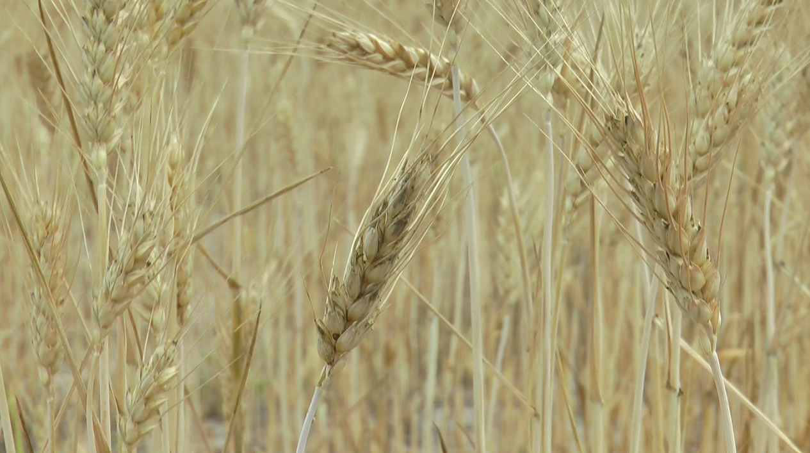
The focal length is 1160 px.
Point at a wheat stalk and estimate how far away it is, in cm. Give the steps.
Pixel: (374, 261)
Edge pixels: (324, 361), (426, 154)
Size in pixels = sqrt((426 - 324)^2 + (361 - 154)^2) = 231 px
Actual size ≈ 7.5 cm
Distance from the camera = focal length * actual size / size in pixels = 1160 * 7.5 / 231 = 37.7 cm
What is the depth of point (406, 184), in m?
0.376
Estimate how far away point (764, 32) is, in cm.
47.0
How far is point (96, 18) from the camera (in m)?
0.413
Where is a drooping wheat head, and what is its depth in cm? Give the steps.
Pixel: (667, 214)
Edge pixels: (623, 110), (716, 334)
Size in pixels = sqrt((716 - 623)^2 + (334 - 110)^2) = 243 px
Actual size ≈ 8.0 cm
Distance from the camera = focal length * actual size / size in pixels = 1160 * 8.0 / 243 = 38.2 cm
